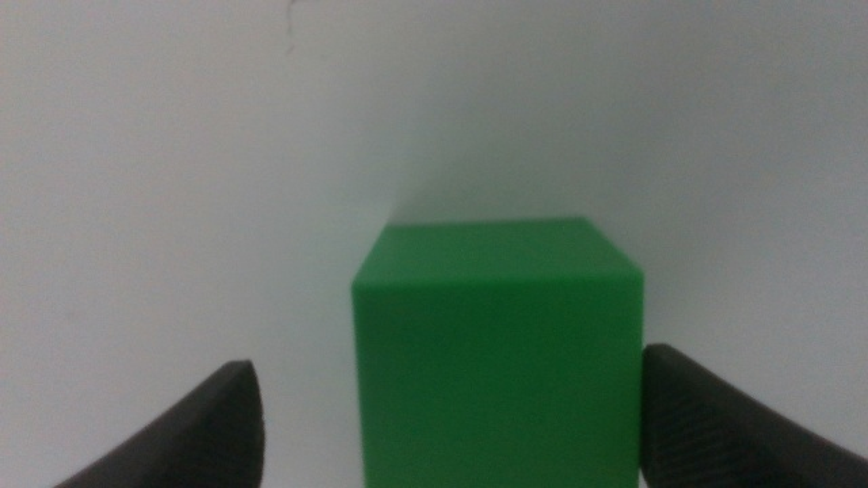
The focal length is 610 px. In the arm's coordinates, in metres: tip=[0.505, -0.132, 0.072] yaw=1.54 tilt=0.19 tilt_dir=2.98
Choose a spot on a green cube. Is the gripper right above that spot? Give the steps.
Green cube: pixel (498, 302)
Where the gripper would land: (454, 403)
Offset right in the image ≈ 0.007 m
Offset up in the image ≈ 0.022 m
Image right, in the arm's axes = (cos(yaw), sin(yaw)) = (cos(1.54), sin(1.54)) = (0.031, 1.000)
Image up, in the arm's axes = (-sin(yaw), cos(yaw)) = (-1.000, 0.031)
Move = offset right · image right + offset up · image up = 0.007 · (0.031, 1.000) + 0.022 · (-1.000, 0.031) = (-0.022, 0.008) m
New position = tip + move = (0.505, -0.132) + (-0.022, 0.008) = (0.483, -0.124) m
Length of the move = √((-0.022)² + 0.008²) = 0.023 m
Lined up (within 0.02 m)? 0.023 ≥ 0.02, so no
